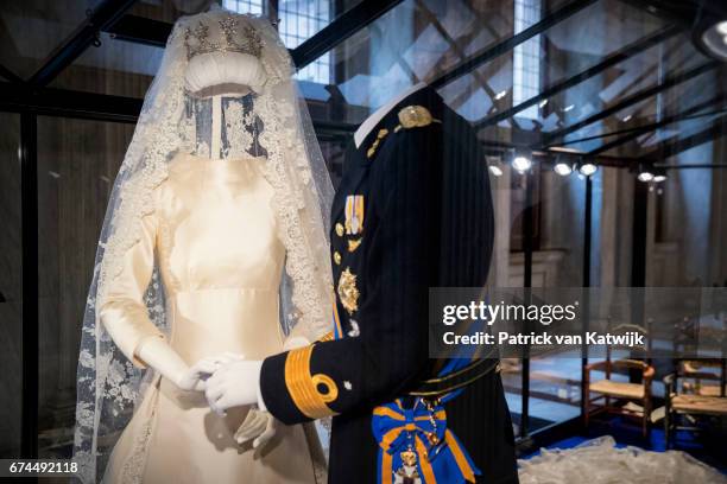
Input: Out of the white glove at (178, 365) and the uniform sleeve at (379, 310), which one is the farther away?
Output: the white glove
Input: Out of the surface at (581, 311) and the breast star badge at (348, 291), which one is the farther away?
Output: the surface at (581, 311)
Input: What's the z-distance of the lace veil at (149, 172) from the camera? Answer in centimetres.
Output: 234.2 centimetres
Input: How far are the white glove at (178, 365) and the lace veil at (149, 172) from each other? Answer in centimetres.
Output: 51.3 centimetres
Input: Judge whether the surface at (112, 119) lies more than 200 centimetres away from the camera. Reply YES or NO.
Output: YES
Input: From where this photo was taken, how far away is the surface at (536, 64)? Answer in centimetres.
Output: 222.0 centimetres
